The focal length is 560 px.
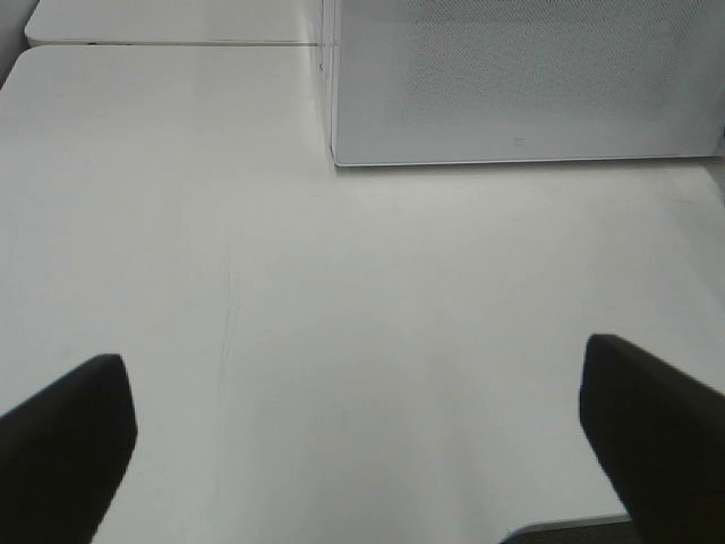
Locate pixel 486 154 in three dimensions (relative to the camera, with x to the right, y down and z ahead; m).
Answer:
(0.121, -0.089, 0.539)

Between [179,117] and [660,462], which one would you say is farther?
[179,117]

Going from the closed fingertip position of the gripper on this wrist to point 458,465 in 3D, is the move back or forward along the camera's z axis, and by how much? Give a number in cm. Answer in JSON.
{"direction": "forward", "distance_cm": 24.2}

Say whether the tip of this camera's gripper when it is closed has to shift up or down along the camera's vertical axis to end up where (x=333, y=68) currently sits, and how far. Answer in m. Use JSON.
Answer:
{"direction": "up", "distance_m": 0.176}

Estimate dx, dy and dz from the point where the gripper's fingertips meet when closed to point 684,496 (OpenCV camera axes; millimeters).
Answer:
(51, 8, -32)

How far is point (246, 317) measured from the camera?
428 millimetres

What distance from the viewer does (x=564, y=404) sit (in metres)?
0.396

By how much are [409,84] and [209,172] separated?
207mm

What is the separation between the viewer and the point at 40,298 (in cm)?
43.0

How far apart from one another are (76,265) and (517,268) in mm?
361

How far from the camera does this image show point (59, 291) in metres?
0.435

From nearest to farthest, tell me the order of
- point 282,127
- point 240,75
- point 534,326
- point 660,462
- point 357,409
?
1. point 660,462
2. point 357,409
3. point 534,326
4. point 282,127
5. point 240,75

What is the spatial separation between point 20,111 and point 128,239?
230 millimetres

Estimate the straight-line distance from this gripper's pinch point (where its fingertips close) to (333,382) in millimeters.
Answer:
284

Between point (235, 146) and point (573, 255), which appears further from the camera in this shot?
point (235, 146)

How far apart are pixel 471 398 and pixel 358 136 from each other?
9.56 inches

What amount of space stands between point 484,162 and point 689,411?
1.572 feet

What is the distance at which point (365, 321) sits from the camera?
1.417 ft

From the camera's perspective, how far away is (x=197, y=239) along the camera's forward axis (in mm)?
477

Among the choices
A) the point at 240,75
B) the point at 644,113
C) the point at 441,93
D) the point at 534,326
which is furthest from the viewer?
the point at 240,75

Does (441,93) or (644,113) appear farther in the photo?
(644,113)

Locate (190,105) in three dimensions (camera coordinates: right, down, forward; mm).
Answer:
(-182, -152, 603)

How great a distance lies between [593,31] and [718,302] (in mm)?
243

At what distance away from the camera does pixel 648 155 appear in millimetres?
562

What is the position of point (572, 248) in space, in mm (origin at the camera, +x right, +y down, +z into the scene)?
(186, 1, 492)

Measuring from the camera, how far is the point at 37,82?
617 mm

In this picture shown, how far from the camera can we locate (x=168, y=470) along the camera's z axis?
0.350 m
